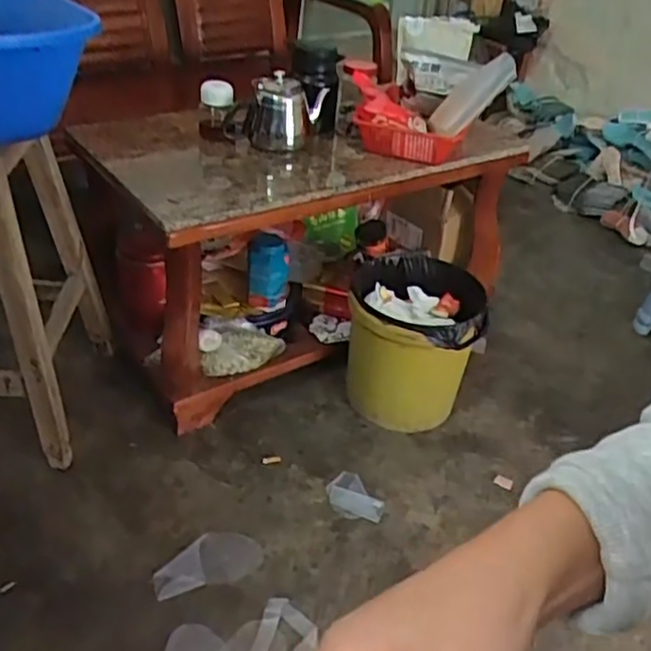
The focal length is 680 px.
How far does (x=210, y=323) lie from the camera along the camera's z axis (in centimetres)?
138.2

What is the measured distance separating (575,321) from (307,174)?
822 millimetres

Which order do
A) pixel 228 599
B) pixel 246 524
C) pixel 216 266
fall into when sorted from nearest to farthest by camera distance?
pixel 228 599 < pixel 246 524 < pixel 216 266

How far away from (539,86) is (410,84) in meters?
1.268

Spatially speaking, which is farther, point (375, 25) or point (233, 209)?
point (375, 25)

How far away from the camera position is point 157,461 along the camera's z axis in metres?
1.250

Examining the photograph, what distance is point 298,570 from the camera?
3.588 feet

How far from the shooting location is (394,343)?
1228mm

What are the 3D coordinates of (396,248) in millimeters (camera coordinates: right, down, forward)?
(181, -196, 1732)

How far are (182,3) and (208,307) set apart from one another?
145.9 centimetres

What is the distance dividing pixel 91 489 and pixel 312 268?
678 millimetres

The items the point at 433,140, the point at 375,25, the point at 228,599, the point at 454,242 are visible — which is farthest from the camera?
the point at 375,25

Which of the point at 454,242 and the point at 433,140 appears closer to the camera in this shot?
the point at 433,140

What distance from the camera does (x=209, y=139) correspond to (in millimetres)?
1381

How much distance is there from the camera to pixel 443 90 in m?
1.399

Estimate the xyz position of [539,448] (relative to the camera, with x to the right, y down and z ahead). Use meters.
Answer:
(0.429, 0.247, 1.367)

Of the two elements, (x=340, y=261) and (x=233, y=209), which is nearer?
(x=233, y=209)

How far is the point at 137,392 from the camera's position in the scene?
1.401 metres

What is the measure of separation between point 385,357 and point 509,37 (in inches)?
74.82

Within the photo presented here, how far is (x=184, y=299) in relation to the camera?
126.9cm

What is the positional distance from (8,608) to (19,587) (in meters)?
0.038

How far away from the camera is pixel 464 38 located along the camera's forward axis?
1.557 meters

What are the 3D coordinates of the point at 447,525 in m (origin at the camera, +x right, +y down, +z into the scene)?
(0.216, 0.354, 1.202)
